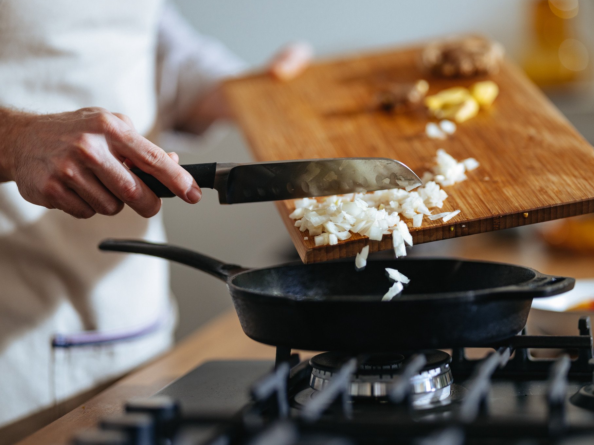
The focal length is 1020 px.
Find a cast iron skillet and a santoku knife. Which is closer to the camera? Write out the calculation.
Cast iron skillet: at (359, 305), depth ≈ 77.4 cm
Santoku knife: at (293, 178), depth ≈ 86.9 cm
Depths: 77.4 < 86.9
Answer: cast iron skillet
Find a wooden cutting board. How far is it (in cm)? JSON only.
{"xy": [494, 136], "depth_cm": 101.1}
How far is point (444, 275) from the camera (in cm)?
92.4
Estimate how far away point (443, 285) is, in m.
0.924
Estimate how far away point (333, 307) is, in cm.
77.6
